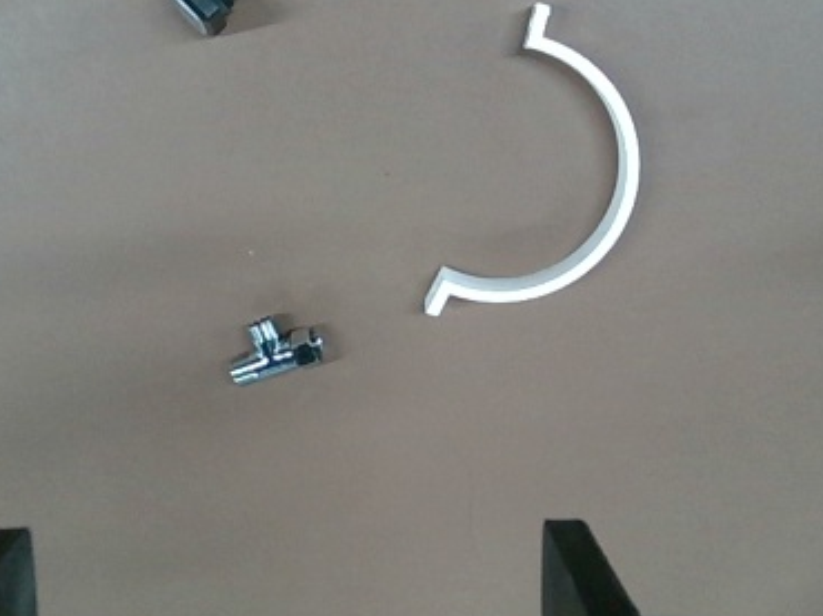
Left of the end effector or right of it, where's the curved strip?
From what I can see, right.
Along the approach vector, what's the offset from the TCP to the curved strip?
About 366 mm, forward only.
